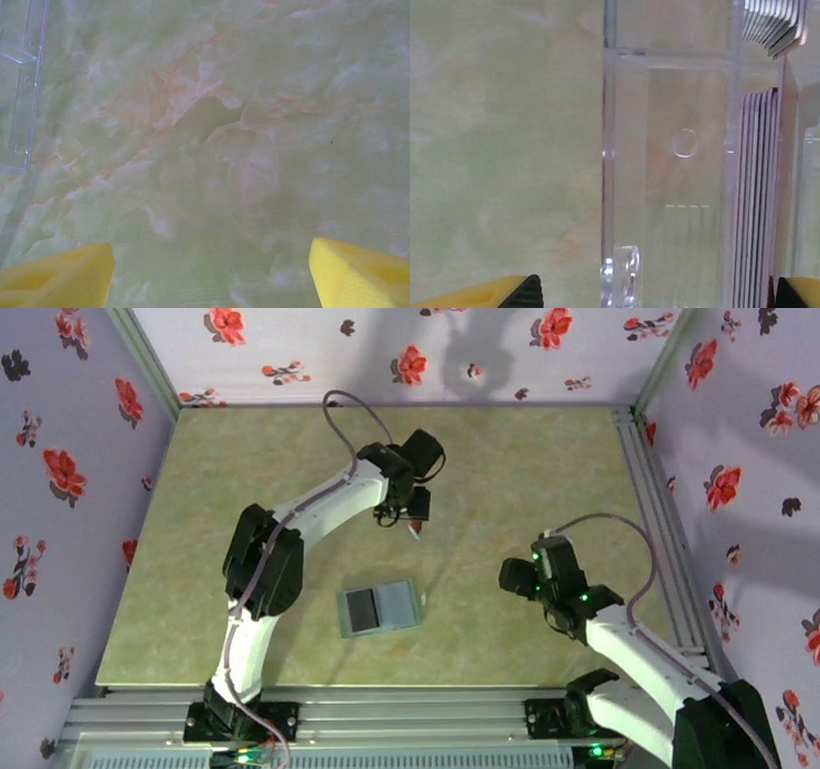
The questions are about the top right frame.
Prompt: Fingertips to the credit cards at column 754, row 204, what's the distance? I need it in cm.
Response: Approximately 3.2 cm.

